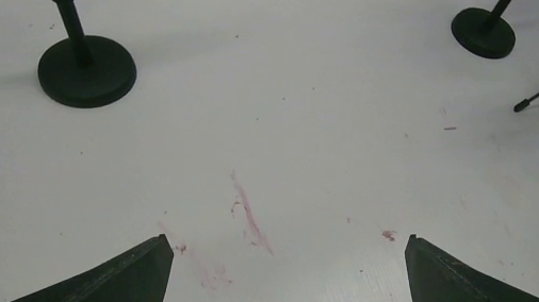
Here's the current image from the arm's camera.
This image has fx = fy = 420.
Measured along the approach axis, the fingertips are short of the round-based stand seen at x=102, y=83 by 34.0 centimeters.
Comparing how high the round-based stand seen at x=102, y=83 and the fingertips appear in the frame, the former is higher.
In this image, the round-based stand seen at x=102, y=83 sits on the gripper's left.
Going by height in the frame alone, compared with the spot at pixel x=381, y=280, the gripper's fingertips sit higher.
